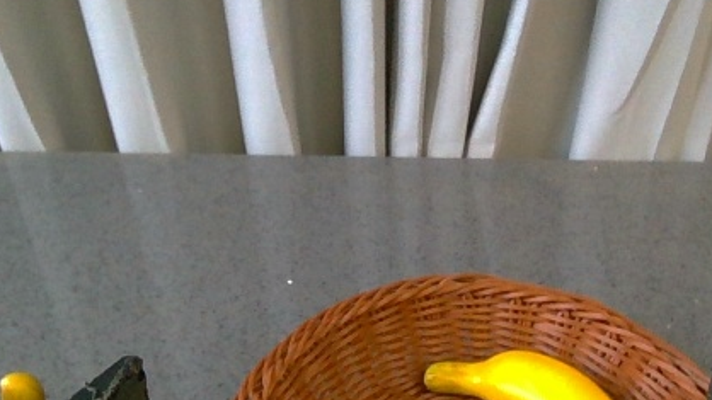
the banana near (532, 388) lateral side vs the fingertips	right
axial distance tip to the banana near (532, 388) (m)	0.181
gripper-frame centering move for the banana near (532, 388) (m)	right: 0.073; down: 0.173
